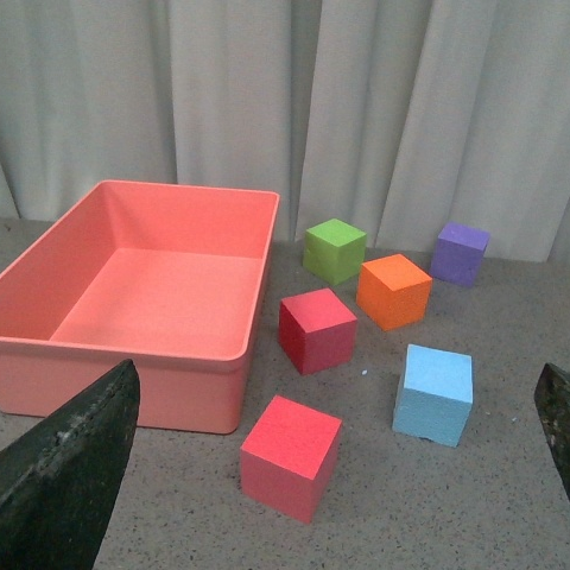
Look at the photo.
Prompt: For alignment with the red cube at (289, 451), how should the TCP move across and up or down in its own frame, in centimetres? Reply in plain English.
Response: The alignment correction needed for the red cube at (289, 451) in gripper coordinates is 1 centimetre left and 20 centimetres down.

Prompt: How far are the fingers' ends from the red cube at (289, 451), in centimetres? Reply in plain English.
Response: The red cube at (289, 451) sits 26 centimetres from the gripper's fingertips.

